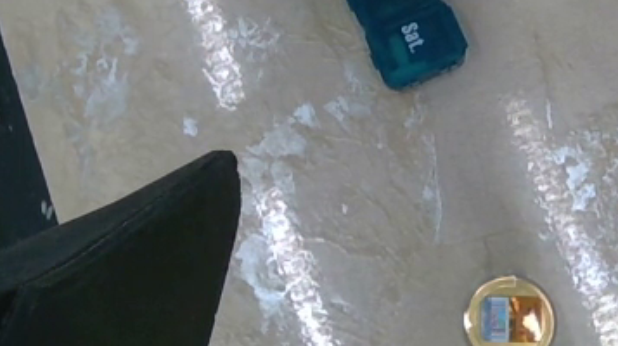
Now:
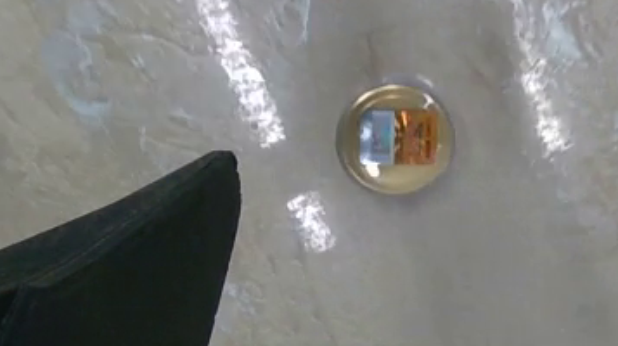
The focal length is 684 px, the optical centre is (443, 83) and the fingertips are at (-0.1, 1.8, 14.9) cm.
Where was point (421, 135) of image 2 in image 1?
[529, 317]
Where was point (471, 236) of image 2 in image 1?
out of view
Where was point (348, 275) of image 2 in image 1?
out of view
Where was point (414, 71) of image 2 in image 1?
[521, 267]
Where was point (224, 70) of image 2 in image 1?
[374, 265]
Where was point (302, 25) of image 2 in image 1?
[435, 230]
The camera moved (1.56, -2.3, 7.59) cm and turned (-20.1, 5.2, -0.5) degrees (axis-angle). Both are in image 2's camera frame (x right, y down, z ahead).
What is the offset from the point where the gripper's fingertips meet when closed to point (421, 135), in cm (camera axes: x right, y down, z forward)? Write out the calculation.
Same point in image 1: (529, 317)
Lens distortion: small
Without the rotation = (529, 317) rotated by (20.1, -5.2, 0.5) degrees = (462, 68)
Disparity in y = 68 - 135 = -67 px
Pixels from centre = 68 - 83 = -15 px
Depth = (focal length · move down - pixels from centre · move ahead) / disparity = (684 · (-2.3) - (-15) · 7.59) / (-67) = (-1573.2 - (-113.85)) / (-67) = -1459.35 / (-67) = 21.8 cm
Right of the camera = (x - centre x) · depth / focal length = (421 - 443) · 21.8 / 684 = -0.7 cm
Down from the camera = (y - centre y) · depth / focal length = (135 - 83) · 21.8 / 684 = 1.7 cm
Offset = (right, down, depth) - fingertips = (-0.7, 1.7, 21.8) - (-0.1, 1.8, 14.9) = (-0.6, -0.1, 6.9) cm
Between the fingers? no
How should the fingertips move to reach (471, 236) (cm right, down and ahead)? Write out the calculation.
Same point in image 1: out of view, so can't triangulate
Depth ≈ 24.7 cm
Right of the camera = (x - centre x) · depth / focal length = (471 - 443) · 24.7 / 684 = 1.0 cm
Down from the camera = (y - centre y) · depth / focal length = (236 - 83) · 24.7 / 684 = 5.5 cm
Offset = (right, down, depth) - fingertips = (1.0, 5.5, 24.7) - (-0.1, 1.8, 14.9) = (1.1, 3.7, 9.8) cm
Between the fingers? no
